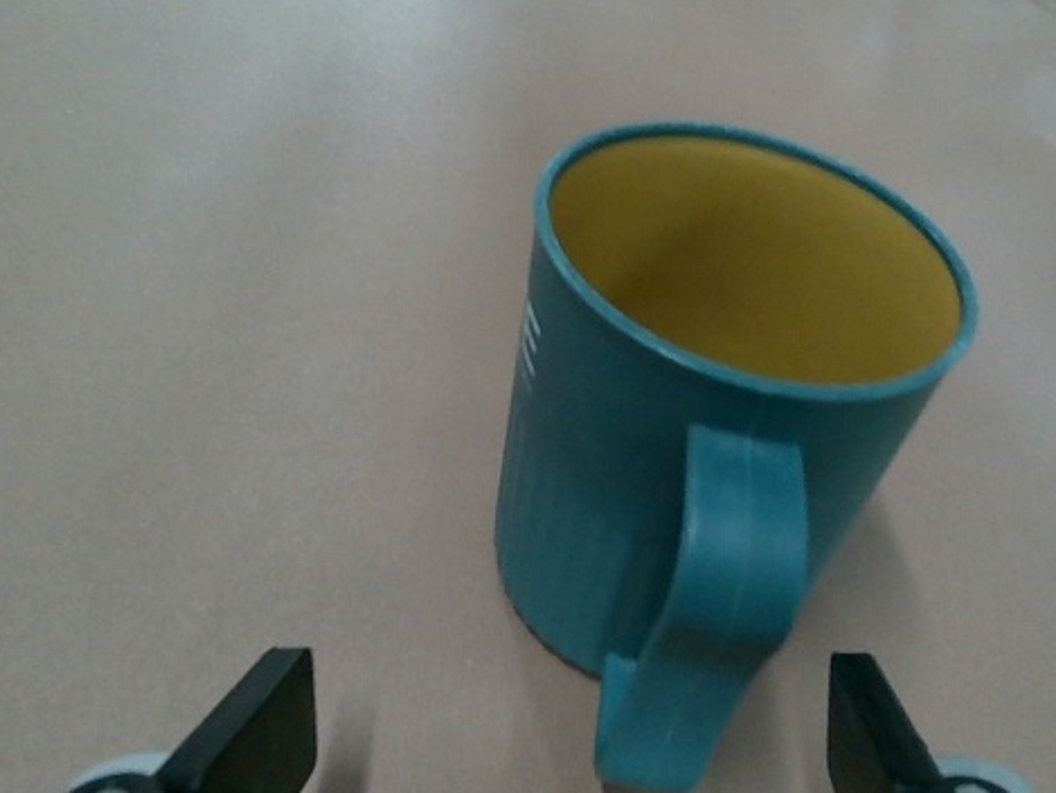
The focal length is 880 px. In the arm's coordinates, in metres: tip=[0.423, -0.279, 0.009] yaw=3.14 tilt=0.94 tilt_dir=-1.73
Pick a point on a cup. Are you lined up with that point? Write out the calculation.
Cup: at (694, 417)
Where the gripper would land if lowered vertically: (561, 717)
Error right in the image ≈ 0.008 m
Error up in the image ≈ 0.008 m
Image right, in the arm's axes = (cos(yaw), sin(yaw)) = (cos(3.14), sin(3.14)) = (-1.000, 0.002)
Image up, in the arm's axes = (-sin(yaw), cos(yaw)) = (-0.002, -1.000)
Move = error right × image right + error up × image up = 0.008 × (-1.000, 0.002) + 0.008 × (-0.002, -1.000) = (-0.008, -0.008) m
Target = tip + move = (0.423, -0.279) + (-0.008, -0.008) = (0.415, -0.287) m
Length of the move = √((-0.008)² + (-0.008)²) = 0.011 m
Lined up (within 0.02 m)? 0.011 < 0.02, so yes
